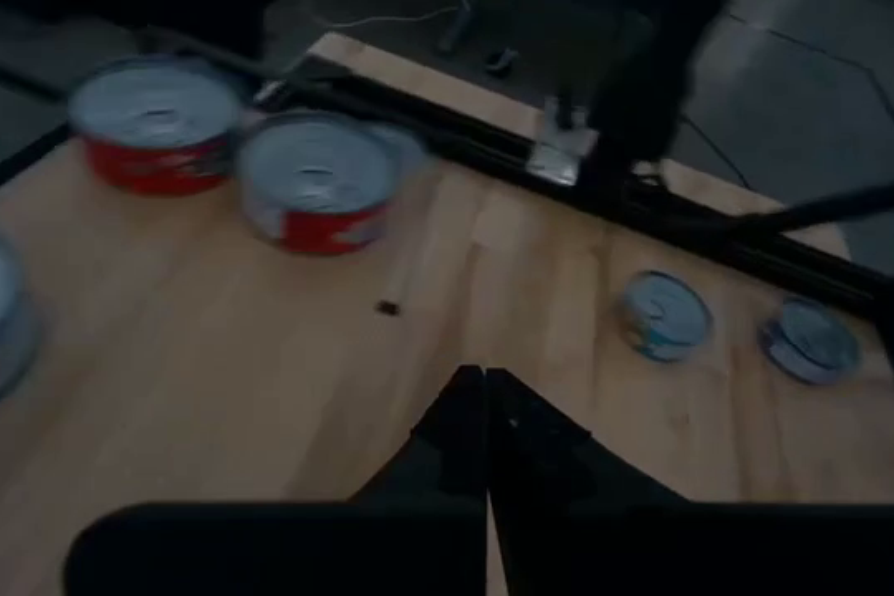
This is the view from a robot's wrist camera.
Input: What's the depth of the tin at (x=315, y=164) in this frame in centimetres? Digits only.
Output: 28.4
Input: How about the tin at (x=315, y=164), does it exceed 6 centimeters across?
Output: yes
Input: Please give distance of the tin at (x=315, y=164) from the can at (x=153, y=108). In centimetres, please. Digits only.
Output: 9.0
